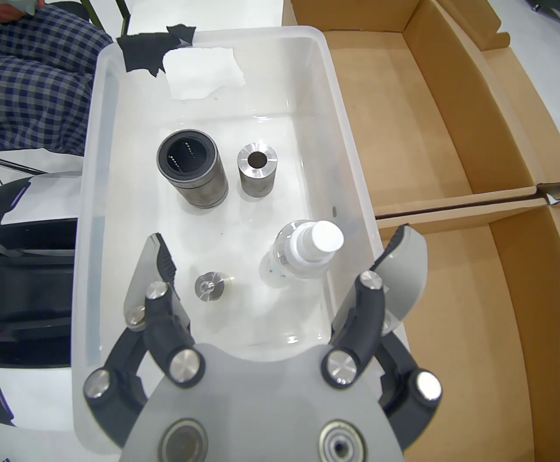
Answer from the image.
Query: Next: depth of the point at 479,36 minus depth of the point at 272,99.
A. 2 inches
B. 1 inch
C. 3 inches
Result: C
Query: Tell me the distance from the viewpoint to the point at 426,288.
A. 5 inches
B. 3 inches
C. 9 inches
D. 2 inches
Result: C
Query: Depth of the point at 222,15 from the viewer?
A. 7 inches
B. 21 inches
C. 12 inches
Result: C
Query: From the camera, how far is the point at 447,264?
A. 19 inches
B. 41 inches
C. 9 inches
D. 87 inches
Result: C
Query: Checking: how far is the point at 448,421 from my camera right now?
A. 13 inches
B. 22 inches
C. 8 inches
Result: C
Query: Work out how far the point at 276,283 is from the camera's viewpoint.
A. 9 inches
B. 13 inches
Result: A
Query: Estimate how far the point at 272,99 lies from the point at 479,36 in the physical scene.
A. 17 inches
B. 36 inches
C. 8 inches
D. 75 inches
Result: A
